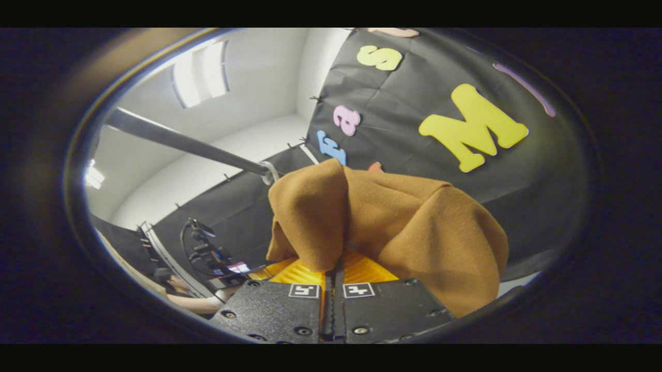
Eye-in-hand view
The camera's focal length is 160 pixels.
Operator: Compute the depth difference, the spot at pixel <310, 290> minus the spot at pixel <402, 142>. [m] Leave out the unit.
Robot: -0.519
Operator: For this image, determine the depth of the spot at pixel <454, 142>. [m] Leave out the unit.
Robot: 0.375
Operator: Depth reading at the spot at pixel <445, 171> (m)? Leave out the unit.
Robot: 0.507
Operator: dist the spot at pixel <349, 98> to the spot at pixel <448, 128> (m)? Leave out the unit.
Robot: 0.492
